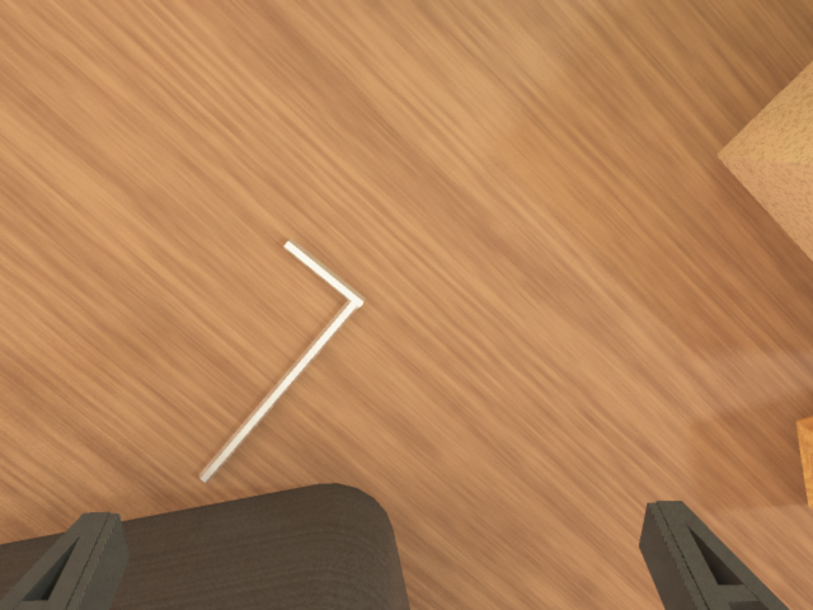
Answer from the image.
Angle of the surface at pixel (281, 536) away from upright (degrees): 0
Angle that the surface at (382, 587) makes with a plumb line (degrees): 0
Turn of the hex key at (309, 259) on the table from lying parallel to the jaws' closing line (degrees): 49
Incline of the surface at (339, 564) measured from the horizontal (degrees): 90
